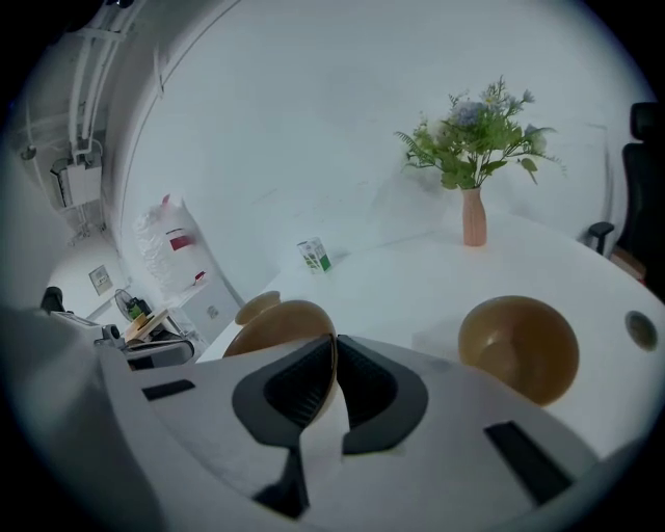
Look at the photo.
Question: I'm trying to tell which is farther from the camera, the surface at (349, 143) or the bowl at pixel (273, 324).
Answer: the surface at (349, 143)

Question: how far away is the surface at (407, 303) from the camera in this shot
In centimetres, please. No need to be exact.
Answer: 24 centimetres

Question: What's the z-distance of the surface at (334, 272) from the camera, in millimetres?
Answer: 455 millimetres

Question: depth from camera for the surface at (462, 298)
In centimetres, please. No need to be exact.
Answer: 20 centimetres

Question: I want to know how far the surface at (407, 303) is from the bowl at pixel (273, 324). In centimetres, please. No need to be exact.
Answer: 21 centimetres

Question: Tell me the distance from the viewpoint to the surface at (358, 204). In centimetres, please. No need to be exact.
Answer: 47 centimetres

